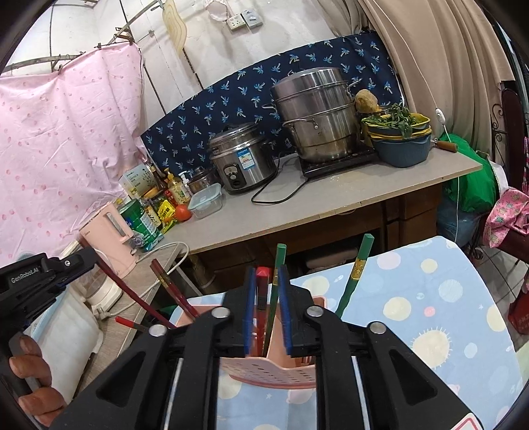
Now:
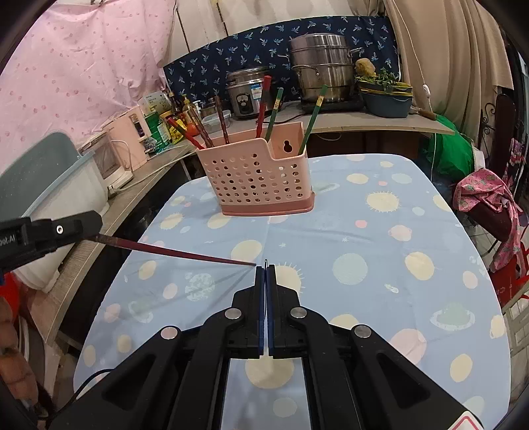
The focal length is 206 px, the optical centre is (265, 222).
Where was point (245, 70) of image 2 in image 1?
[228, 133]
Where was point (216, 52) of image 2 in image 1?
[193, 111]
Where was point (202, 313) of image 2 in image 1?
out of view
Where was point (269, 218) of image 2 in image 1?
[289, 393]
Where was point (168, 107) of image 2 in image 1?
[153, 184]
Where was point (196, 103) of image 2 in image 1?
[182, 174]
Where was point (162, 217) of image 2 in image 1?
hidden
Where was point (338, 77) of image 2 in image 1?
[340, 125]
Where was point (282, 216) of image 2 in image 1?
[304, 392]
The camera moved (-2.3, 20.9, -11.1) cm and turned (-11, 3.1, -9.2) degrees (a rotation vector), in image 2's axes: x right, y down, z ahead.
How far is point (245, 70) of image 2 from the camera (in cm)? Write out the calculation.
Same point in image 1: (228, 133)
Lens distortion: too large to triangulate
Depth by eye ~ 75.9 cm
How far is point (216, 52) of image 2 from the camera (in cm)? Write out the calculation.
Same point in image 1: (193, 111)
Lens distortion: too large to triangulate
Depth by eye ~ 88.3 cm
